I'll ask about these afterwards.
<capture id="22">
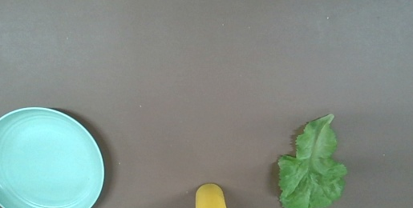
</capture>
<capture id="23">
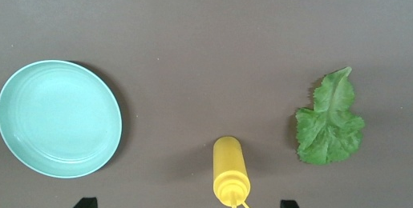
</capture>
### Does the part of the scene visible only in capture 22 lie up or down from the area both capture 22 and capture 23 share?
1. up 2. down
1. up

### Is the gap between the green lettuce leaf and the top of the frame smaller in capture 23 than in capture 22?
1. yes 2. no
1. yes

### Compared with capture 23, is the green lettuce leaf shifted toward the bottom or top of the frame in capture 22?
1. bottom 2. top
1. bottom

